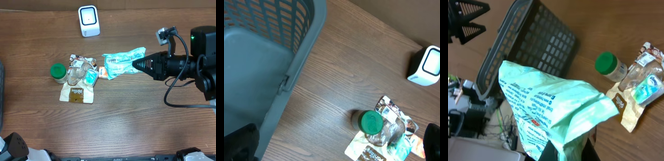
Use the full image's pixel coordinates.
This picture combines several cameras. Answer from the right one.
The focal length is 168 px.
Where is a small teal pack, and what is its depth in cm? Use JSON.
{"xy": [649, 89], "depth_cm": 38.8}
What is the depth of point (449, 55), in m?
0.718
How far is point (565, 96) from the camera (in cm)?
8.2
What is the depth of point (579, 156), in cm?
7.6
